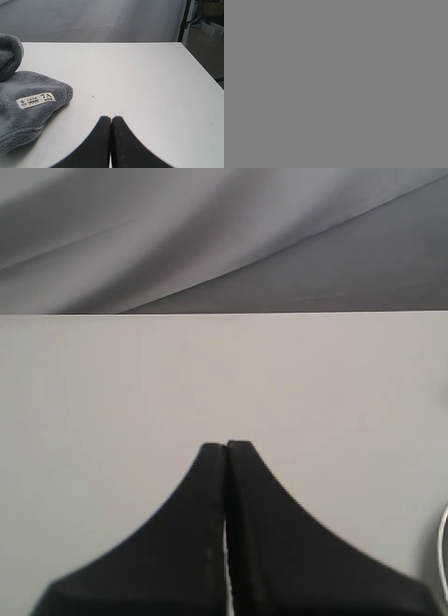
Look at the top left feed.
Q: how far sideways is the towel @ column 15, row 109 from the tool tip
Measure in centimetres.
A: left 13.5 centimetres
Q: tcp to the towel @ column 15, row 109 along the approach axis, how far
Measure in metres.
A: approximately 0.164 metres
